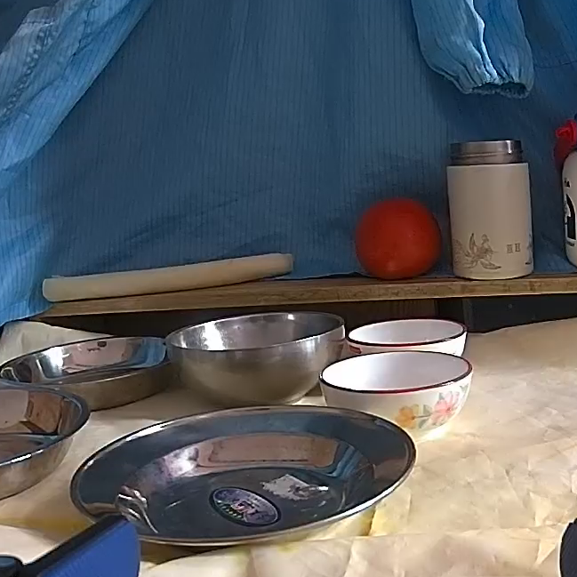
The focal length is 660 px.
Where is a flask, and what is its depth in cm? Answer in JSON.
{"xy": [489, 209], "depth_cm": 49.9}
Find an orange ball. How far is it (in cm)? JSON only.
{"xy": [397, 237], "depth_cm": 52.8}
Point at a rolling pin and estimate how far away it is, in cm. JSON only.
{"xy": [169, 277], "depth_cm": 57.5}
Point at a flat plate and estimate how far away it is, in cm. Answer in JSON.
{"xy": [244, 471], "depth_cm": 34.4}
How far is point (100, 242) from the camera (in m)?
0.60
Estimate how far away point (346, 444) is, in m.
0.33
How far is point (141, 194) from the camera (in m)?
0.60
